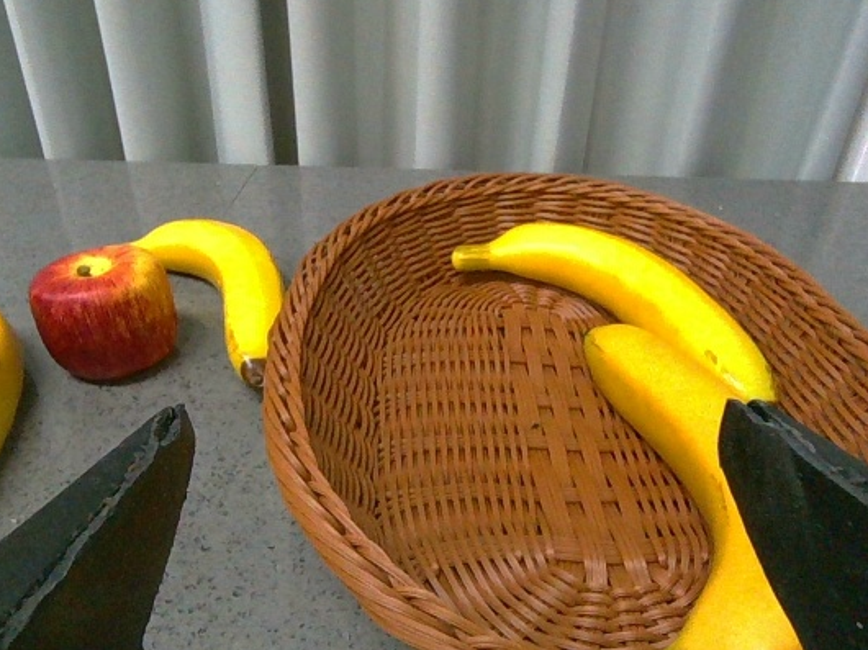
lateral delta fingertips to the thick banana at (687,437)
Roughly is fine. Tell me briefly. Looks like 115 mm to the right.
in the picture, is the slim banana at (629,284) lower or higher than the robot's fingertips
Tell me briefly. In the picture, the slim banana at (629,284) appears higher than the robot's fingertips.
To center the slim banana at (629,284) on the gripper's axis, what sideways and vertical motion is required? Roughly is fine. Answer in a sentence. It's 126 mm to the right and 115 mm down in the gripper's frame.
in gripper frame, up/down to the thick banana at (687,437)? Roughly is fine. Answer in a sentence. That's 121 mm down, gripper frame.
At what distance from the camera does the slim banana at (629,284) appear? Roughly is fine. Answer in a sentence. It's 359 mm away.
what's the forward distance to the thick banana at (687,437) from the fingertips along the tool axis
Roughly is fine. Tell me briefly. 120 mm or so.
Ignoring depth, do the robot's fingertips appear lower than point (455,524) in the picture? No.
